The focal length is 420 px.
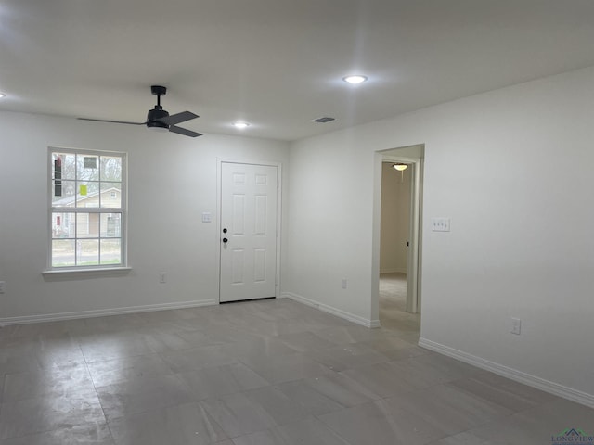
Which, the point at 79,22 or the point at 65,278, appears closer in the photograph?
the point at 79,22

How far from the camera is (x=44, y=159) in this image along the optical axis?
15.7 ft

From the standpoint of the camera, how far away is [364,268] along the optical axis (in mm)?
4945

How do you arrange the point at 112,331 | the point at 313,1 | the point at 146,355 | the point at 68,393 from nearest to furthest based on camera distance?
the point at 313,1 → the point at 68,393 → the point at 146,355 → the point at 112,331

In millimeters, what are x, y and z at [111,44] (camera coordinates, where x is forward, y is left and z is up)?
(2684, 1188, 1140)

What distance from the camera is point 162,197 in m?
5.45

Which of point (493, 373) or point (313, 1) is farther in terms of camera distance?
point (493, 373)

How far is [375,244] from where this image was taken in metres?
4.85

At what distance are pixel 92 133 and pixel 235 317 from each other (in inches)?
111

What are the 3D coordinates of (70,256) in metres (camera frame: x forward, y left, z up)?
(5.02, 2.73, -0.41)

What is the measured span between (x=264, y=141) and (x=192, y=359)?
136 inches

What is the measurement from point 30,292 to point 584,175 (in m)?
5.48

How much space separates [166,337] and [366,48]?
335 cm

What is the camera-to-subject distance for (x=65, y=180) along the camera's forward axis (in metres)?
4.99

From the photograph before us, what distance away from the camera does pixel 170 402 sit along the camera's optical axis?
2873 mm

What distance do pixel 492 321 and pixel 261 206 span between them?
11.8ft

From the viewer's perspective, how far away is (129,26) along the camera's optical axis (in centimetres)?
240

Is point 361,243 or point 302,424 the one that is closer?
point 302,424

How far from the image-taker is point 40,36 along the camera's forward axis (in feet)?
8.35

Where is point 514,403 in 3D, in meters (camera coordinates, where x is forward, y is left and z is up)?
(2.94, -1.53, -1.27)

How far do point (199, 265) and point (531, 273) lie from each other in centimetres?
403

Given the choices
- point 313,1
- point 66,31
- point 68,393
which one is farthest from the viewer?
point 68,393

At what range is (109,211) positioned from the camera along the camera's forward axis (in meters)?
5.20
